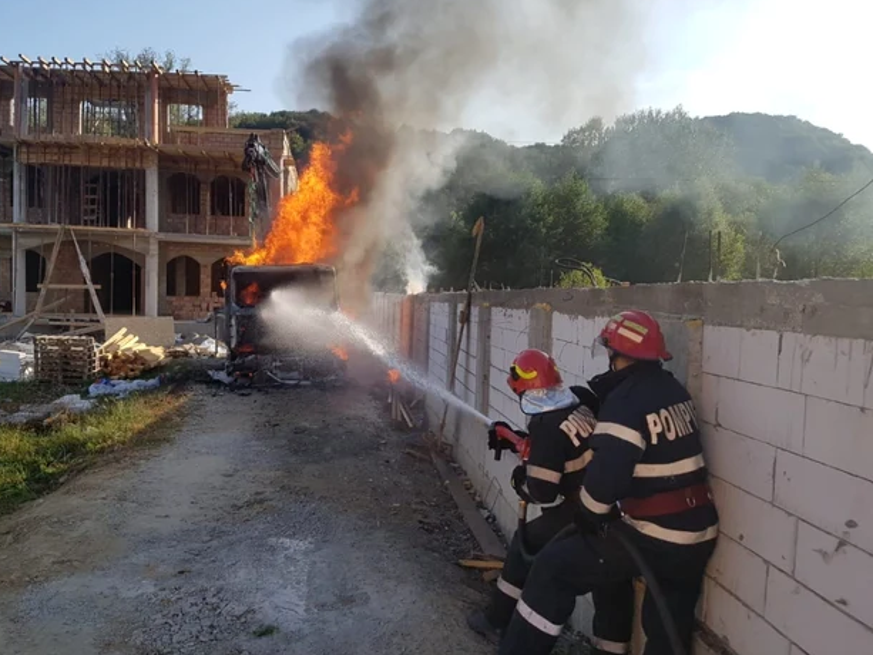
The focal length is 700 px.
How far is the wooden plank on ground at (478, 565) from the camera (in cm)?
502.3
